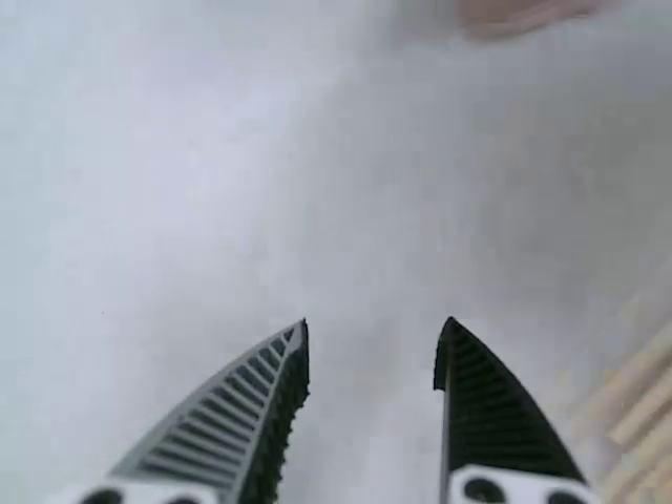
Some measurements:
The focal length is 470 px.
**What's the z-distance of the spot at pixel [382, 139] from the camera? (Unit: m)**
approximately 0.172 m

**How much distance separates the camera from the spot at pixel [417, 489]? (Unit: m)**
approximately 0.148 m

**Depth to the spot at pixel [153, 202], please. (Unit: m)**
approximately 0.212 m

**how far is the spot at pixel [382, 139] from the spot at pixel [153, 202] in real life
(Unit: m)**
approximately 0.108 m

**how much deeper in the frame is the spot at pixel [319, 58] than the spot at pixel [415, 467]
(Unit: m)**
approximately 0.038 m

